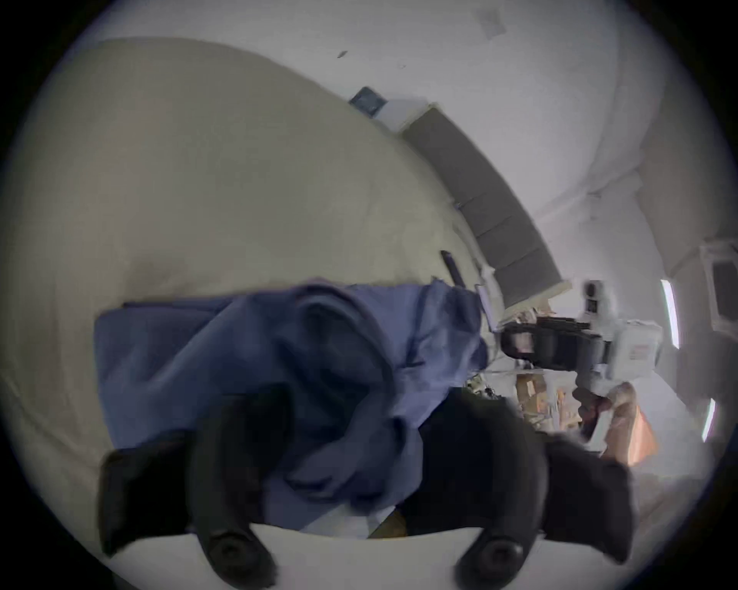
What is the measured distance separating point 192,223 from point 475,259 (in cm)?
80.6

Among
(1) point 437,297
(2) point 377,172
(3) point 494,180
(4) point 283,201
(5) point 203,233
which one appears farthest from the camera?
(3) point 494,180

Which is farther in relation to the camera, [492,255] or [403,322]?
[492,255]

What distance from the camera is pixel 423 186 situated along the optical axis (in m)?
0.65

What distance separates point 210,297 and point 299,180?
7.10 inches

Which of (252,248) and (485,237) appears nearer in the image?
(252,248)

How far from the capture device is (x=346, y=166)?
33.3cm

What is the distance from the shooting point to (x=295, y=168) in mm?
232

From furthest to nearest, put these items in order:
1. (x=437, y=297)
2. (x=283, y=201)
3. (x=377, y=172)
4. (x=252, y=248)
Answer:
(x=377, y=172)
(x=437, y=297)
(x=283, y=201)
(x=252, y=248)

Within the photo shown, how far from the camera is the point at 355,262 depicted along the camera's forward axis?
240 mm

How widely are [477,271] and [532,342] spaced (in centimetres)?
58.0

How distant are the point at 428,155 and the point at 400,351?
111.2 cm

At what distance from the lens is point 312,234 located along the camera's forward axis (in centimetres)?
20.8

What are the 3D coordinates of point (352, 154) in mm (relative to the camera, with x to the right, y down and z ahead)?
(-34, -285, 380)

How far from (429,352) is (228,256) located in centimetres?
19.3

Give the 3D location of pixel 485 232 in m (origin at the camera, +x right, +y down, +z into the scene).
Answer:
(0.495, -0.269, 0.820)

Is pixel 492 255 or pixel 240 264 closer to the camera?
pixel 240 264

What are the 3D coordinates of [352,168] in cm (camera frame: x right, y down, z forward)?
(-3.0, -22.7, 34.6)

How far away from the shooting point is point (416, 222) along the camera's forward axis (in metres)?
0.45

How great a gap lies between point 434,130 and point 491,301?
3.061 ft

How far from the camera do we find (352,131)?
0.46 m

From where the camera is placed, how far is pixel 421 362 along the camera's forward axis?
0.642ft

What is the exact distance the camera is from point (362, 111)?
0.74 meters
